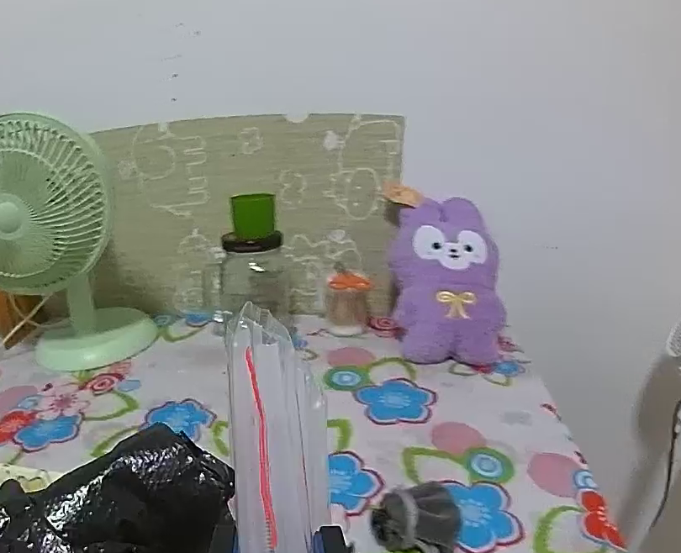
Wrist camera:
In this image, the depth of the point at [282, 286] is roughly 614 mm.
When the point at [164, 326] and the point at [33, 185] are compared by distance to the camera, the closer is the point at [33, 185].
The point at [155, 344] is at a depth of 644 mm.
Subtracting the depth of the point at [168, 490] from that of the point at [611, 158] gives 552 mm.
